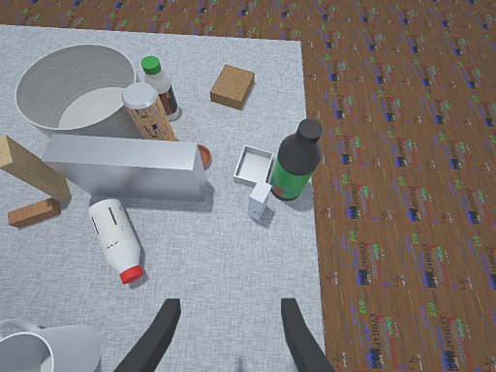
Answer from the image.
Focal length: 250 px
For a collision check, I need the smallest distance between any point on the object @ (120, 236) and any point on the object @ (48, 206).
6.5 cm
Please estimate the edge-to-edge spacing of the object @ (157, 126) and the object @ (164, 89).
3.0 cm
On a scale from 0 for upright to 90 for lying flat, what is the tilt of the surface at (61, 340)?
1 deg
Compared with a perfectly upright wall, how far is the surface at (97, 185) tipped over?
0 deg
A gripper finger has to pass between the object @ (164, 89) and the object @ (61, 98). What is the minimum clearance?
0.9 cm
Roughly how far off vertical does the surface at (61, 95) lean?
3 deg
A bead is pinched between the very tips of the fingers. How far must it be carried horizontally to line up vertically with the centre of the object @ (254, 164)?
23.0 cm
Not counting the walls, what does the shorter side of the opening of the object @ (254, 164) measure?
5.3 cm
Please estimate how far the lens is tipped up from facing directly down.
24 deg
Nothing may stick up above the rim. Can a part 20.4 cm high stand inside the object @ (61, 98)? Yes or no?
no
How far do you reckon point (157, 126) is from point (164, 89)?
8.3 cm
